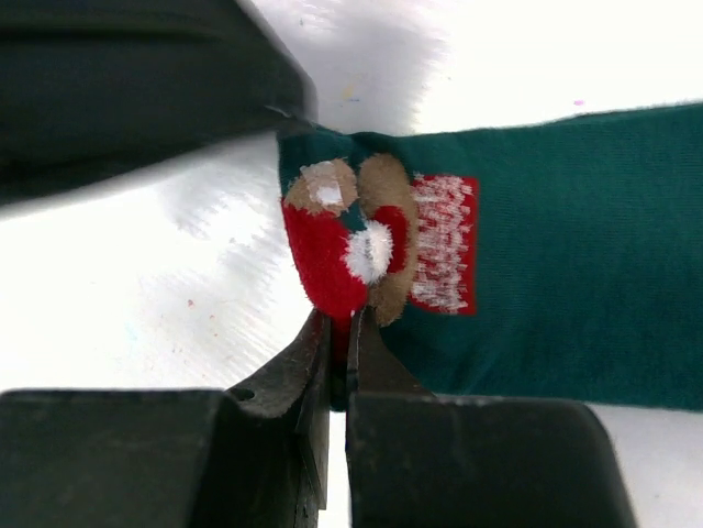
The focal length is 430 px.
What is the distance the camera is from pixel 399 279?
0.138 metres

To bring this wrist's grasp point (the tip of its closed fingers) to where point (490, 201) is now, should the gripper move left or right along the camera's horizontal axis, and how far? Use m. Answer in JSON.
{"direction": "right", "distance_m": 0.044}

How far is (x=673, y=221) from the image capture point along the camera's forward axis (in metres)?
0.116

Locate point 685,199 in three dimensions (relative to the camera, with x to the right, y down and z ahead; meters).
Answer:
(0.088, -0.017, 0.115)

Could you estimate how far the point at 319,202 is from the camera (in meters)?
0.126

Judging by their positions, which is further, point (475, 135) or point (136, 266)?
point (136, 266)

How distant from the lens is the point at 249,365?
0.175 meters

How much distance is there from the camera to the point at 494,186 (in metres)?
0.129

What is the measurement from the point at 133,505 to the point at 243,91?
0.300ft

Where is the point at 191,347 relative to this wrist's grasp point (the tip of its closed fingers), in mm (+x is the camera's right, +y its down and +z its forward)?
(-67, 18, 36)

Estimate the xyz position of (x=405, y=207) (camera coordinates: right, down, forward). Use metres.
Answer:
(0.014, -0.017, 0.136)

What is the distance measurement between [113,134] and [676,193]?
0.137m

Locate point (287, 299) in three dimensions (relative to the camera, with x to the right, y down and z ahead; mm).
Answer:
(-28, 15, 167)

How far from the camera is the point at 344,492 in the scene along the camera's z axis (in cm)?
6.5

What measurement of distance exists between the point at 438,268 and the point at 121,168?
91mm

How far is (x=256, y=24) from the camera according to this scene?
9.8 cm

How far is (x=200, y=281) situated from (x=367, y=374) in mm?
117

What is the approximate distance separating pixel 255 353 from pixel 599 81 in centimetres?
15.2

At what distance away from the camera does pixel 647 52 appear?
0.396 ft

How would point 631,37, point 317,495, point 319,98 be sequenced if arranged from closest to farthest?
point 317,495 → point 631,37 → point 319,98

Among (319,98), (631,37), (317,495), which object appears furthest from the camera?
(319,98)

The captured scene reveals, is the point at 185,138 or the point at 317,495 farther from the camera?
the point at 185,138

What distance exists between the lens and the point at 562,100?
0.129 m

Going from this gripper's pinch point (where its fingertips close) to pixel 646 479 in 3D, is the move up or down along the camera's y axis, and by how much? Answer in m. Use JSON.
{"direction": "down", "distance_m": 0.047}

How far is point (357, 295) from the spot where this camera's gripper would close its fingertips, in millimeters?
23

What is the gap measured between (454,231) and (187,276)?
0.115 meters

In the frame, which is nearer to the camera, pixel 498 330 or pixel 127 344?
pixel 498 330
